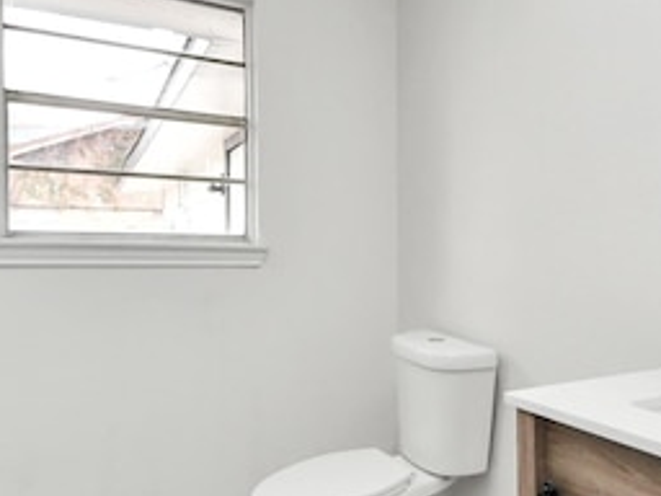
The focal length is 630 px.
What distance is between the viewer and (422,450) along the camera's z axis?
6.38ft

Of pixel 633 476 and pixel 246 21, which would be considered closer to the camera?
pixel 633 476

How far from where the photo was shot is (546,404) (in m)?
0.99

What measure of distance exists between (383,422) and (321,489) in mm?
736

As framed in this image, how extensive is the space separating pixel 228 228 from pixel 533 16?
1.32 meters

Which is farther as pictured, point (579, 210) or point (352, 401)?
point (352, 401)

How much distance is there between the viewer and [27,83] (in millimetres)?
2197

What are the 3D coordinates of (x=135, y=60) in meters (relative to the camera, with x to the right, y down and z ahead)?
(-0.64, -0.65, 2.33)

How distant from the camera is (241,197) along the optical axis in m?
2.44

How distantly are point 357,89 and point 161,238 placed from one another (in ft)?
3.04

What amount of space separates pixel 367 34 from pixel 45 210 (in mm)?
1318

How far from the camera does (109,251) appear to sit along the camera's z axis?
2170 mm

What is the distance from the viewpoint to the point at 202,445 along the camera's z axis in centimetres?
227

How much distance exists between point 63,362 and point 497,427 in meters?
1.38

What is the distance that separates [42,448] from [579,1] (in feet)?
6.75

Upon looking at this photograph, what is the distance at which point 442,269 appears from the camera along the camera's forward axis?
2.20 metres

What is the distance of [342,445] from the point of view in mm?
2427

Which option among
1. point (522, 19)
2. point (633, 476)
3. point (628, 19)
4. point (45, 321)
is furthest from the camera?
point (45, 321)

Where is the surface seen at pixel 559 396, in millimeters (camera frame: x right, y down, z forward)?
(400, 256, 1021)

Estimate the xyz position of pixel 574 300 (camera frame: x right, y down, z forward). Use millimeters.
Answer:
(663, 142, 1579)

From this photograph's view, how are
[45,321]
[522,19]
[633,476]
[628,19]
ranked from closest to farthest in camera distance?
[633,476], [628,19], [522,19], [45,321]

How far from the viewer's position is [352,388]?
2.46 meters
